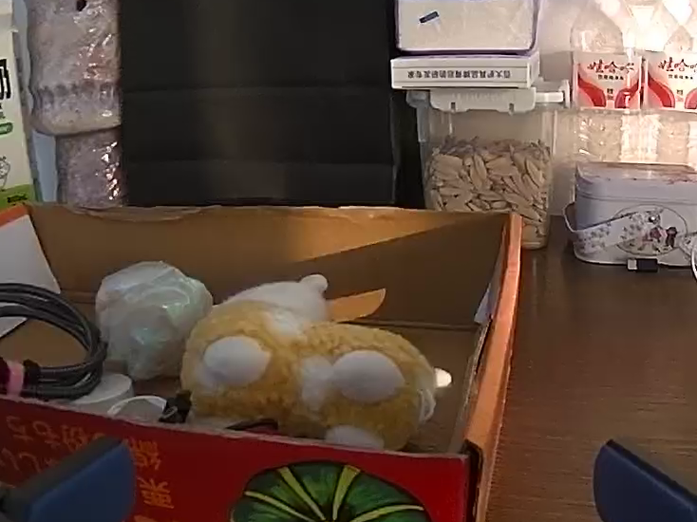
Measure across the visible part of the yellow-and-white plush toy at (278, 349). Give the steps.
Actual size ~ 10.0 cm
Opposite edges: (191, 333), (436, 380)
Apparent size = sqrt((436 - 191)**2 + (380 - 333)**2) = 249 px
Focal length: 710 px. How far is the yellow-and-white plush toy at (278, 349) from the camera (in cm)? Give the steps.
Distance = focal length * actual size / apparent size = 710 * 10.0 / 249 = 28.5 cm
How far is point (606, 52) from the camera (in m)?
0.538
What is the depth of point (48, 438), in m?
0.201
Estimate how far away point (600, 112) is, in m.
0.555
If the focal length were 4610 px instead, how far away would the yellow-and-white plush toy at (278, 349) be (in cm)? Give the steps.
Distance = focal length * actual size / apparent size = 4610 * 10.0 / 249 = 185.1 cm
